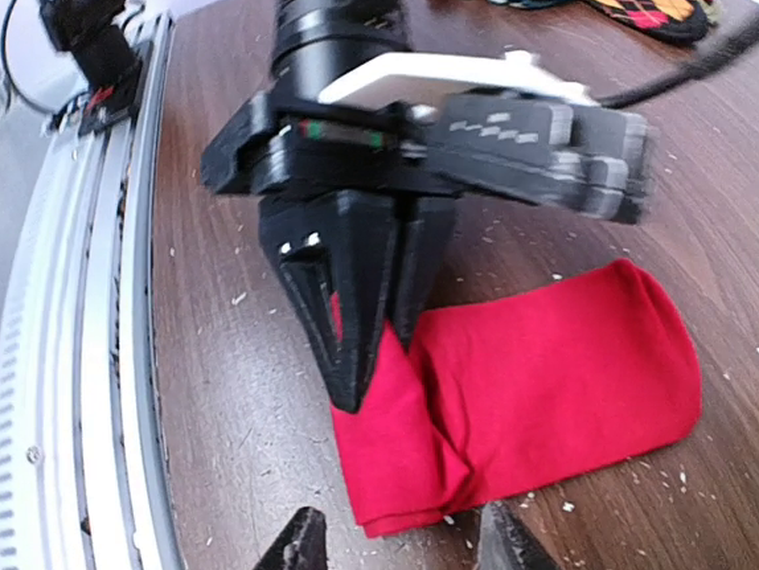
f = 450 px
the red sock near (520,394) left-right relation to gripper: right
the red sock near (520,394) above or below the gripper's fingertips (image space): above
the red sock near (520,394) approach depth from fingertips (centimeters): 7.1
